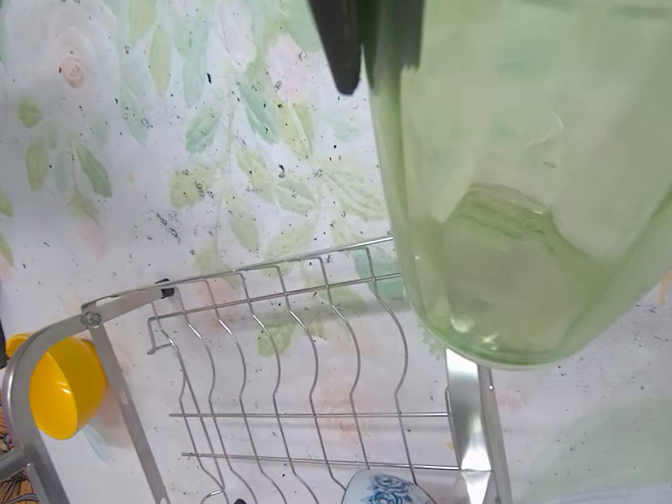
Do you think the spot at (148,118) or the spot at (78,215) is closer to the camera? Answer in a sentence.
Of the spot at (78,215) and the spot at (148,118), the one nearer the lens is the spot at (148,118).
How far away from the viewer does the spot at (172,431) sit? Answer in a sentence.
Looking through the camera, the spot at (172,431) is about 47.4cm away.
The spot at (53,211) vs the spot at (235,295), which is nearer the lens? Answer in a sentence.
Depth-wise, of the spot at (53,211) and the spot at (235,295), the nearer is the spot at (235,295).
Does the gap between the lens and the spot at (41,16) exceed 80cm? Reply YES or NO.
NO.
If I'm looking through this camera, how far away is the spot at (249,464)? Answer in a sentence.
The distance between the camera and the spot at (249,464) comes out to 42.6cm.
